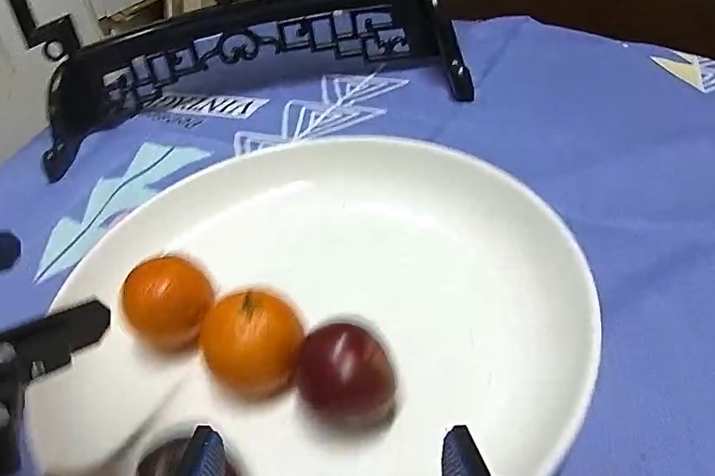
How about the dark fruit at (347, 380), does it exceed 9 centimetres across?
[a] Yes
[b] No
b
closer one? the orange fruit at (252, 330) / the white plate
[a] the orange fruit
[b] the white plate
a
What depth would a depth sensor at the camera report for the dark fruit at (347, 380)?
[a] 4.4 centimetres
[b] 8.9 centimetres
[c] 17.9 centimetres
c
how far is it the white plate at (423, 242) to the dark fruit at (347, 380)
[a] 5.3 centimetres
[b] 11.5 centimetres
b
